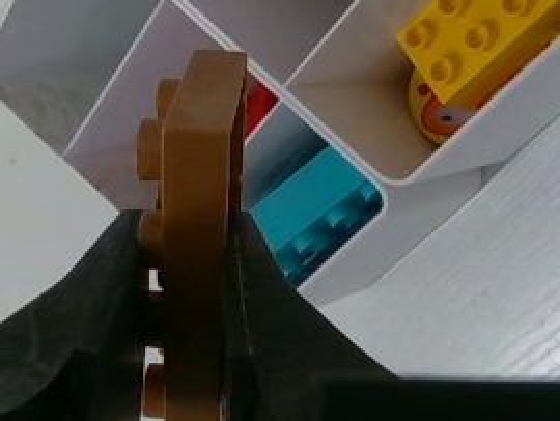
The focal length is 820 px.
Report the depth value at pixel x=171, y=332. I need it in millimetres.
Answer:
The camera is 130 millimetres from pixel x=171, y=332.
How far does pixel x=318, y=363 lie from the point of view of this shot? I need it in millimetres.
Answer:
About 83 millimetres from the camera.
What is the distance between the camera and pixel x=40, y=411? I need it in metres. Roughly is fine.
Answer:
Estimated at 0.06 metres.
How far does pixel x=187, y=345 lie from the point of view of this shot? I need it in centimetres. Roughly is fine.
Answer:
Estimated at 13 centimetres.
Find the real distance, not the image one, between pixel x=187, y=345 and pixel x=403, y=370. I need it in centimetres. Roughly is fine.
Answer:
They're about 26 centimetres apart.
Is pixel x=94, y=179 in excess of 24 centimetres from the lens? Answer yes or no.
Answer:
yes
